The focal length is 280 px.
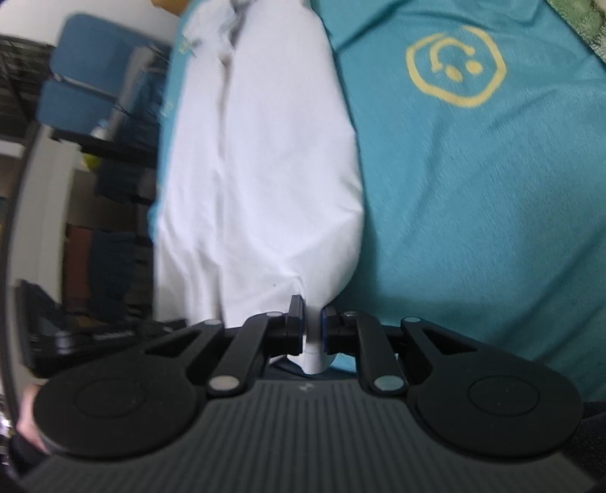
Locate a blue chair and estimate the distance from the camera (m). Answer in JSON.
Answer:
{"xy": [94, 76], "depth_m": 0.933}

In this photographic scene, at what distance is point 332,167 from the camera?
7.47 inches

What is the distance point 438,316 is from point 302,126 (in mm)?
167

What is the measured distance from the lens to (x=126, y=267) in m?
1.153

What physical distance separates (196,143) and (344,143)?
23.8cm

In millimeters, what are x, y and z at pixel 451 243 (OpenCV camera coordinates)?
(79, 4, 142)

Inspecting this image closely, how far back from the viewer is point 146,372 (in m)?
0.054

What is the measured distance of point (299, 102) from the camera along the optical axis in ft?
0.707

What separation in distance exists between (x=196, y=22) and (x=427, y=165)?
1.833ft

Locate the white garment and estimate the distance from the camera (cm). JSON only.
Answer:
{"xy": [257, 159], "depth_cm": 23.9}

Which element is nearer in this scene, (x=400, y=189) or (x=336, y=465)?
(x=336, y=465)

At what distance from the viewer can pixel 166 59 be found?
87.9cm

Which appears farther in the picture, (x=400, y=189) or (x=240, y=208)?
(x=240, y=208)

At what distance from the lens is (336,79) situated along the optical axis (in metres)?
0.199

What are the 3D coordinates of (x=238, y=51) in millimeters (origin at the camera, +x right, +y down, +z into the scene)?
(-95, -249, 315)

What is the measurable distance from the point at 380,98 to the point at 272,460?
205mm

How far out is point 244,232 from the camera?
0.225m

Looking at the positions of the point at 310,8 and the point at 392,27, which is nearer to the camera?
the point at 392,27

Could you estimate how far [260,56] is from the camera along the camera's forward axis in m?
0.271
